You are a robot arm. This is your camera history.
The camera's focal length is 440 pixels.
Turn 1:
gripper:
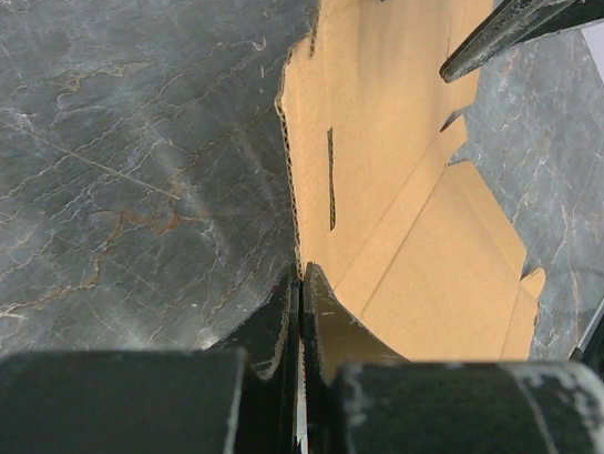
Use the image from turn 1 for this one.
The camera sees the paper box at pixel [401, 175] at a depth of 274 mm.
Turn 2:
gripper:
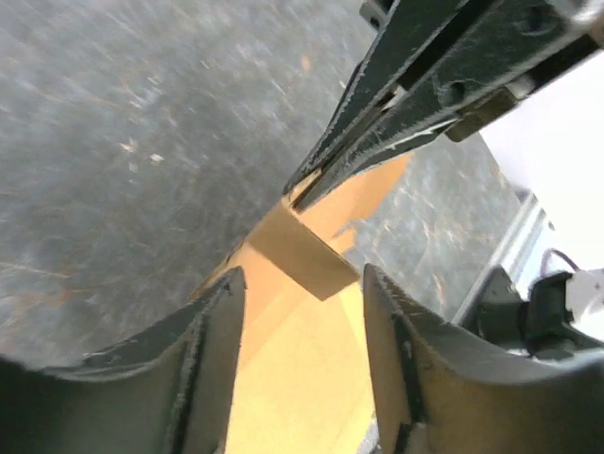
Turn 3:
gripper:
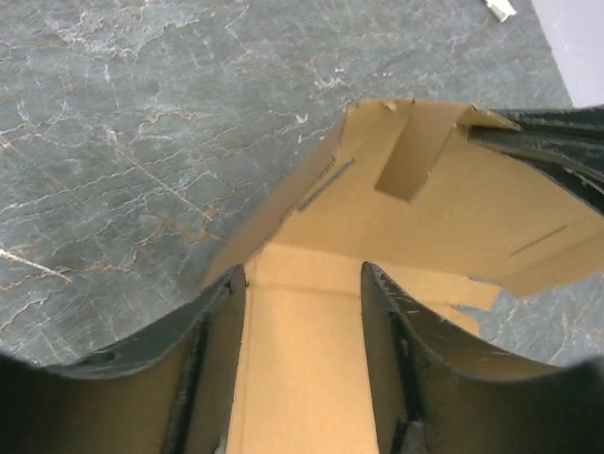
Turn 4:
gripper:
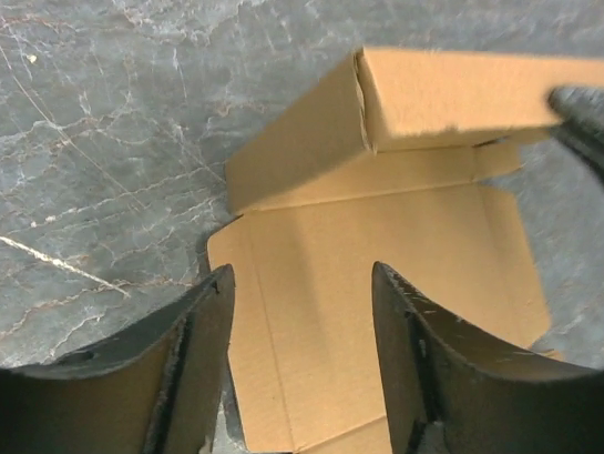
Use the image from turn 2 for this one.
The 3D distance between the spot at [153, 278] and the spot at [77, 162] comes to 108 mm.
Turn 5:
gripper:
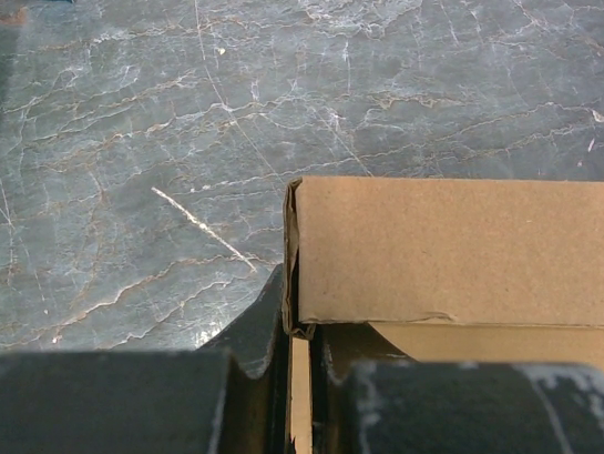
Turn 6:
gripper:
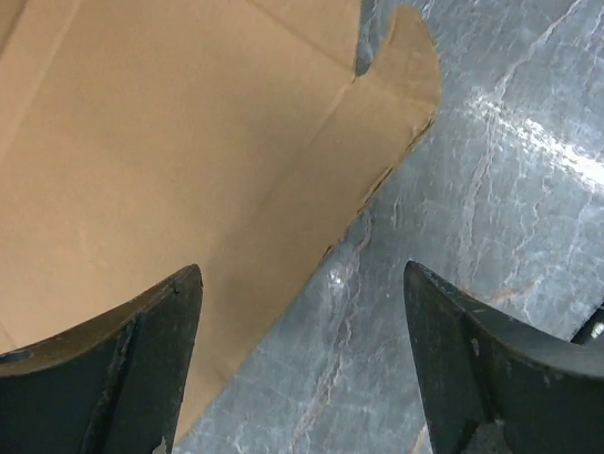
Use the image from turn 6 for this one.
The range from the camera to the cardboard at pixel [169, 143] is 191 mm.
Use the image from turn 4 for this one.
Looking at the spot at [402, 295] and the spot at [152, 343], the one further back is the spot at [402, 295].
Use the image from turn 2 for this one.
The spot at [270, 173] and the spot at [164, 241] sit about 133 mm from each other.
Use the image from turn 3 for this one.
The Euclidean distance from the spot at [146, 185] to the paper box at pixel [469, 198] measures 189 mm.
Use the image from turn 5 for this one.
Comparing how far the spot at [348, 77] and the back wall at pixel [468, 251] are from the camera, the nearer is the back wall at pixel [468, 251].
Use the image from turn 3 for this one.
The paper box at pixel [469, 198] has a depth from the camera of 234 mm.
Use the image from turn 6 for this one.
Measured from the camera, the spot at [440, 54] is 159 mm away.
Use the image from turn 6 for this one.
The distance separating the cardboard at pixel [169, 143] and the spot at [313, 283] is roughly 87 mm.
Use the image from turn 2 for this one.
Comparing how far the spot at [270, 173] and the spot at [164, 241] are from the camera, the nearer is the spot at [164, 241].
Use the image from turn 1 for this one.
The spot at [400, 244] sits 288 mm from the camera.
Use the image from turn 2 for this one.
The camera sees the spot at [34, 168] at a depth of 322 mm.
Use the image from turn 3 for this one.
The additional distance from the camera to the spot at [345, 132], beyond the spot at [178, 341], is 86 mm.
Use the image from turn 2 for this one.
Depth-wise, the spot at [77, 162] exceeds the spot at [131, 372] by 277 mm.
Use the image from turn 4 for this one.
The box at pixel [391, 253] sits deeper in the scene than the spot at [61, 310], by 81 mm.
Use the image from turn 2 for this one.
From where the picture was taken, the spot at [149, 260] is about 354 mm away.
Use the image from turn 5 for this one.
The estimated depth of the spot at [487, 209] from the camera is 85 mm.
